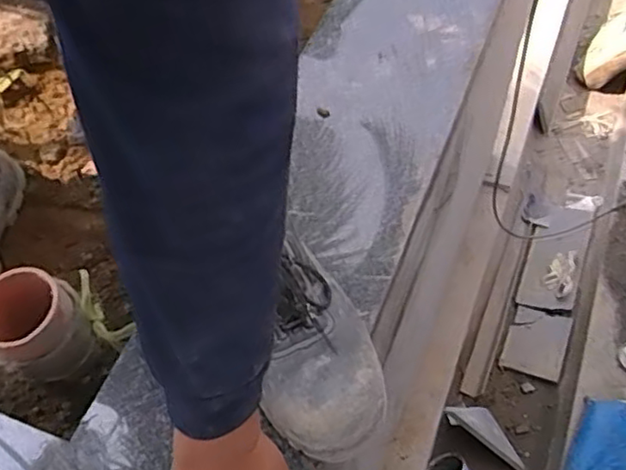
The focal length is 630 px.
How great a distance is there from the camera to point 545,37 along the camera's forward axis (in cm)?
250.9

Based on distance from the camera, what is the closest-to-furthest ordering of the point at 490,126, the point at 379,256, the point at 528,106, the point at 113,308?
the point at 379,256, the point at 113,308, the point at 490,126, the point at 528,106

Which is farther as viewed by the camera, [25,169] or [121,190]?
[25,169]

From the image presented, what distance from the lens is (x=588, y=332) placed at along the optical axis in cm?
179.9

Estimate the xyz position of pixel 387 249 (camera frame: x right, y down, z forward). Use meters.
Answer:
(0.077, 0.015, 0.652)

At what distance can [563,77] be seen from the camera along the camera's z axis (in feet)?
8.617

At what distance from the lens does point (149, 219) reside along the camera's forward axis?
0.860ft

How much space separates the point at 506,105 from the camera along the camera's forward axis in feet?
6.234

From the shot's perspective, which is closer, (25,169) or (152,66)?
(152,66)

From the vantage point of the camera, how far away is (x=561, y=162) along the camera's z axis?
231.4cm

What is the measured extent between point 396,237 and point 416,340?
103.7 centimetres

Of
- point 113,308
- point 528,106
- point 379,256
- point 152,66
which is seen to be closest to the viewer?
point 152,66

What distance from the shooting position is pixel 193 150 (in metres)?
0.236

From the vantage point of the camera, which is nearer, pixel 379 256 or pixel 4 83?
pixel 379 256

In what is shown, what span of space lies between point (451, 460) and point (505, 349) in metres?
0.441

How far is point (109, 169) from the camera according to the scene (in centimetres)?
26.0

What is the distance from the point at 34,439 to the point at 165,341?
1.035ft

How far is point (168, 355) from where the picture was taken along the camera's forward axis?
32.3cm

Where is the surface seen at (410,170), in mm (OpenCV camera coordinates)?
(108, -70, 701)

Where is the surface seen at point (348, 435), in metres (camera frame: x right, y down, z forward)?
(0.028, 0.156, 0.479)

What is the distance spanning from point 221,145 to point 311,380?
296 millimetres

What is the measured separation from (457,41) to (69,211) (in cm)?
54.2

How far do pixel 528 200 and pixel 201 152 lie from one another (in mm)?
2147
